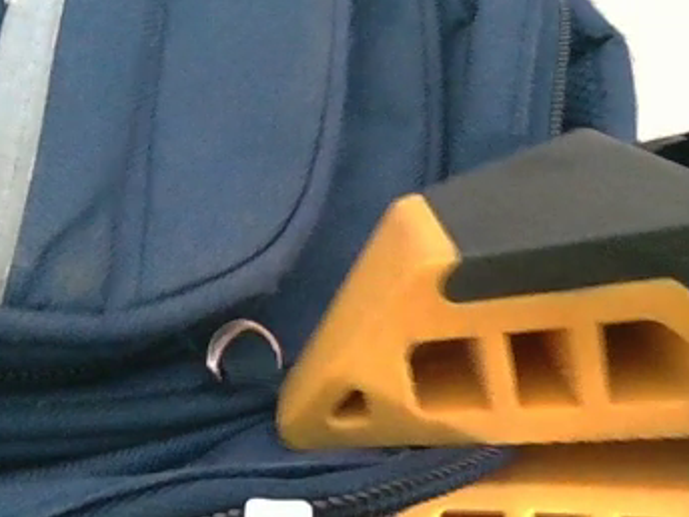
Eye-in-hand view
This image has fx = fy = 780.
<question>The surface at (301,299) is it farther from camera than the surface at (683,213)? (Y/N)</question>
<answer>Y</answer>
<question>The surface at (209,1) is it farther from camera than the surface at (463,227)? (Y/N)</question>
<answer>Y</answer>
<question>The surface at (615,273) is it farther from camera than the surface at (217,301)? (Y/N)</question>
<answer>N</answer>
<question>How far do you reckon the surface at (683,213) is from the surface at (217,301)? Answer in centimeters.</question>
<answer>6.0 cm</answer>
